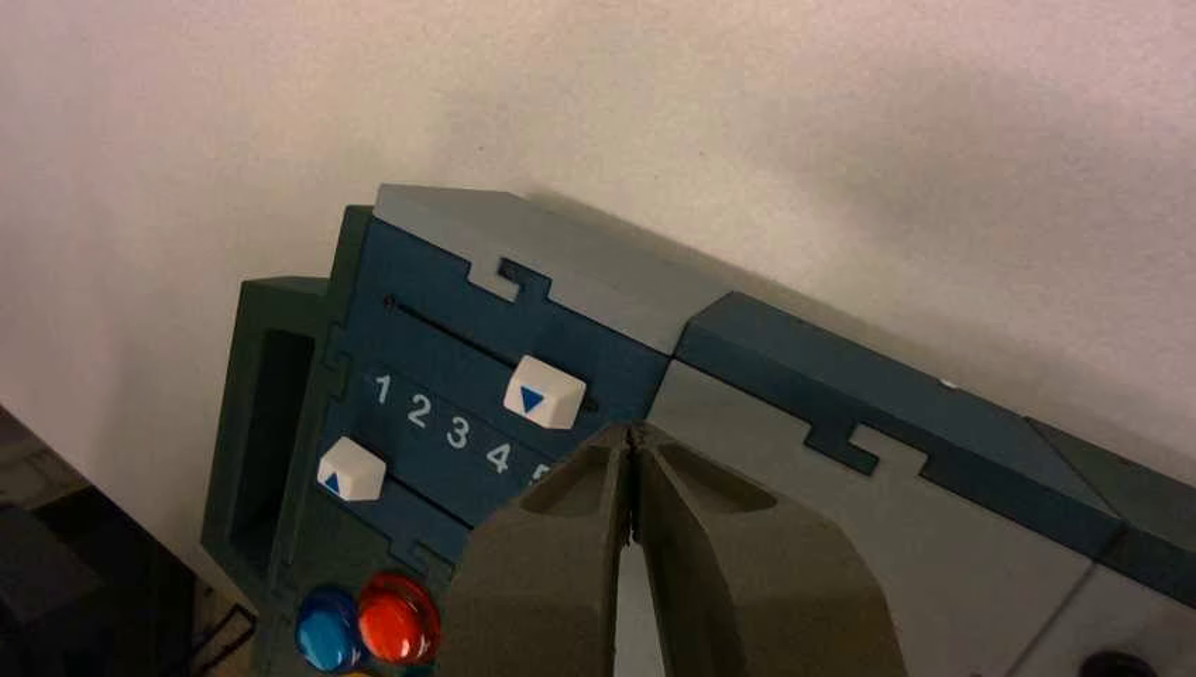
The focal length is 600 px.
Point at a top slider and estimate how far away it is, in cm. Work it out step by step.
Location: (545, 391)
Edge pixels: (511, 378), (578, 412)
Size in pixels = sqrt((578 - 511)**2 + (412 - 378)**2) = 75 px
Actual size ~ 2.0 cm
Depth = focal length * actual size / size in pixels = 600 * 2.0 / 75 = 16.0 cm
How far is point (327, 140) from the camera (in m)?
0.286
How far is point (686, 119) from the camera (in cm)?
22.1
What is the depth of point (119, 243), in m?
0.361
